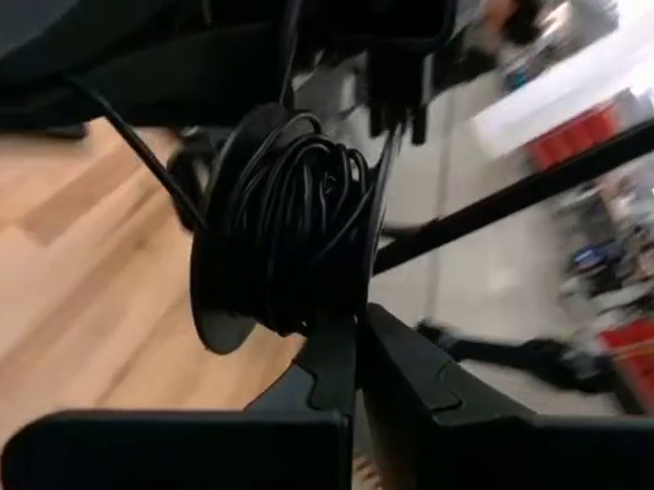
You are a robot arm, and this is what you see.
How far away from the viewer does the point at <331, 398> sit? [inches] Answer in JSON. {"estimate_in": 2.4}
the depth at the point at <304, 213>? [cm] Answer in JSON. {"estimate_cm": 11.1}
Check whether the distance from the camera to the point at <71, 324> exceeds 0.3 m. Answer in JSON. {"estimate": true}
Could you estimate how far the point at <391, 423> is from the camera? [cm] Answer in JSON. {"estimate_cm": 7.4}
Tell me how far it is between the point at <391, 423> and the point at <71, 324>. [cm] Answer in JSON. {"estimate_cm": 54.2}
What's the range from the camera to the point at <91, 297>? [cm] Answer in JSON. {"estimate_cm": 54.2}
